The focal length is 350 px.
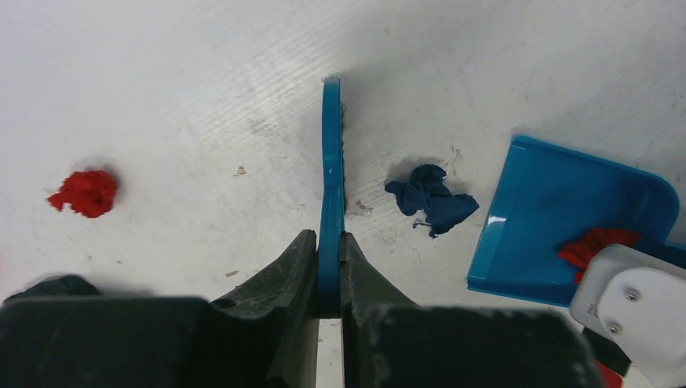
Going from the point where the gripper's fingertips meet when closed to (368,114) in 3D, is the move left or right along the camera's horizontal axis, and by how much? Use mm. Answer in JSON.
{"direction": "right", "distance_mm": 24}

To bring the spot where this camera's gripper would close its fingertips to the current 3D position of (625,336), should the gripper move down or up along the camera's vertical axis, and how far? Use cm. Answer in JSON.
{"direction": "down", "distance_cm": 4.8}

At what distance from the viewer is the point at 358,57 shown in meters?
0.231

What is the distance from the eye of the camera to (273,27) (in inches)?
8.91

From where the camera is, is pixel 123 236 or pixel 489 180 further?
pixel 123 236

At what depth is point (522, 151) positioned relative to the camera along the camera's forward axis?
249mm

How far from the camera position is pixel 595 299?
0.560 ft

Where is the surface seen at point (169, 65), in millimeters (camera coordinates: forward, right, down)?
(238, -117, -91)

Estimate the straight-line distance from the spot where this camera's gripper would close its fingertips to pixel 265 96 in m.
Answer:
0.137

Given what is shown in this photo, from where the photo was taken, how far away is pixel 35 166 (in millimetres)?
270

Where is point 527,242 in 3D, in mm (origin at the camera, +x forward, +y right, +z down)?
(275, 148, 35)

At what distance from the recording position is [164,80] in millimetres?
241

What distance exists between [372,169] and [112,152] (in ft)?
0.646

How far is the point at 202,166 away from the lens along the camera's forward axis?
0.864 feet

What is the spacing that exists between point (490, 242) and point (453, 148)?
0.085 metres

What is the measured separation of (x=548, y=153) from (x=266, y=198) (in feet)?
0.687

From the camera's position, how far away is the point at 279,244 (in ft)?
0.937

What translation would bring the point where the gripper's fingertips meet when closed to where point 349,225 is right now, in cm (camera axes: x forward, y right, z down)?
(12.7, 1.2, 0.5)

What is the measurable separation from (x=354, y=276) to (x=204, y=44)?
21.0 cm

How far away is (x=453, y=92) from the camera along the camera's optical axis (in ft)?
0.775

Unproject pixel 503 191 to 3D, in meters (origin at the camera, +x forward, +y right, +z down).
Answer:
(0.261, 0.121, -0.005)

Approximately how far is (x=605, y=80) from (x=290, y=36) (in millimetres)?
210

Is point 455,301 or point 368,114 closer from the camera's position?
point 368,114

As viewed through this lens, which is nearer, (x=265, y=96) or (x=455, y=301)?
(x=265, y=96)

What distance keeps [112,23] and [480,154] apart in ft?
0.873
